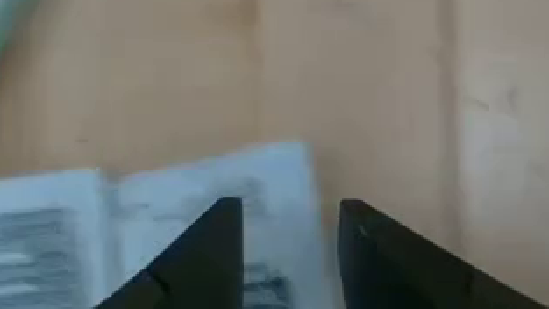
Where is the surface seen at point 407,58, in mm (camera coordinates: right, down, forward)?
(28, -20, 122)

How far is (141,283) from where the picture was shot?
7.1 cm

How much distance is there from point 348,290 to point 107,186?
5.6 centimetres

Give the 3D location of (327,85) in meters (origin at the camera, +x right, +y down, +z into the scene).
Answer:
(0.011, -0.015, 0.122)

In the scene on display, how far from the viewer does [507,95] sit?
0.120m

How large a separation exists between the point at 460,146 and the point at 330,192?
2.8cm

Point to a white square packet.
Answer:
(255,243)

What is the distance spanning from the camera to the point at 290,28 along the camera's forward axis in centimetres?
12.3

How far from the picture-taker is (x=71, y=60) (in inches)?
4.92

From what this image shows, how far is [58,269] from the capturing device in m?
0.121

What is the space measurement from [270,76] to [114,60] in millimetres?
35

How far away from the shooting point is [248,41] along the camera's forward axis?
0.123 metres

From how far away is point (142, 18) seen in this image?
0.125 meters

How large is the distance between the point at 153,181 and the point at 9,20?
0.051m

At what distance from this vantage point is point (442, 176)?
12.0 centimetres
